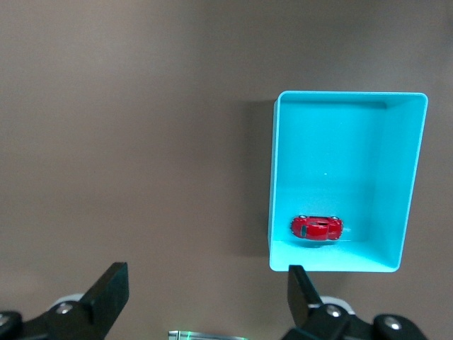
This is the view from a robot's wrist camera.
Please say distance from gripper finger tip until the toy at pixel (x=315, y=228). (Unit: cm) Round it. Leave out the unit.
42
